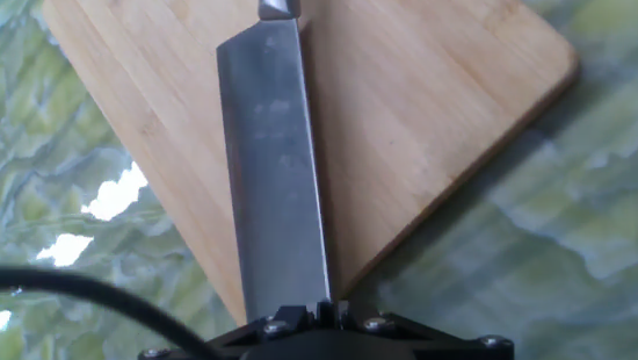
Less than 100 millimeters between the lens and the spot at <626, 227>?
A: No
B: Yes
A
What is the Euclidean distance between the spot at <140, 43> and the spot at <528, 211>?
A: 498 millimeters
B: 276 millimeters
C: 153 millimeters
B
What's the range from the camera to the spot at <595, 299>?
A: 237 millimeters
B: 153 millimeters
A
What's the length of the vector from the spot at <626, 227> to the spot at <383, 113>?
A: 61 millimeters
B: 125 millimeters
B
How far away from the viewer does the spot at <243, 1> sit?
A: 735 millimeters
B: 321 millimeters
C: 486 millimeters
B
